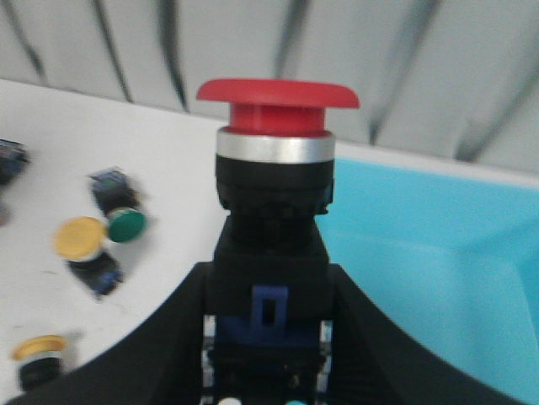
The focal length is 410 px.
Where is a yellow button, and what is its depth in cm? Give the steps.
Location: (79, 236)
Edge pixels: (55, 238), (103, 238)
Size in the image = 103 - 55 = 48 px
Physical size ≈ 3.6 cm
Depth = focal length * physical size / size in the image = 410 * 3.6 / 48 = 30.8 cm
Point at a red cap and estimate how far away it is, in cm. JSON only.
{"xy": [275, 107], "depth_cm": 8.7}
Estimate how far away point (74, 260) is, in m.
0.322
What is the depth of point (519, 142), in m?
0.469
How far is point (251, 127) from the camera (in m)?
0.091
